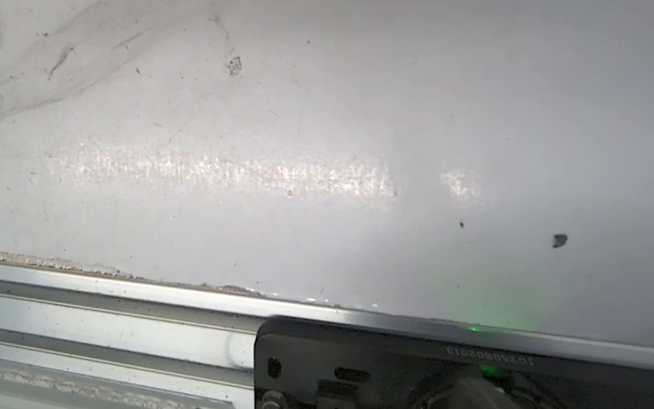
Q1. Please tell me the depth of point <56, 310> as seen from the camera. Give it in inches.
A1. 10.2 inches

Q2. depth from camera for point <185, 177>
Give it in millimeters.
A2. 226 millimeters

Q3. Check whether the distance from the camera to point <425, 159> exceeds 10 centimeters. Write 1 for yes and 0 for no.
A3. 1

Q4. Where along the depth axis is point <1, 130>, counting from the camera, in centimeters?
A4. 22.2 centimeters

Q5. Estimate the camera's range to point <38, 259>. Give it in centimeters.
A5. 24.8 centimeters

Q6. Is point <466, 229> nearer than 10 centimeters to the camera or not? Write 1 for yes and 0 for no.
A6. 0

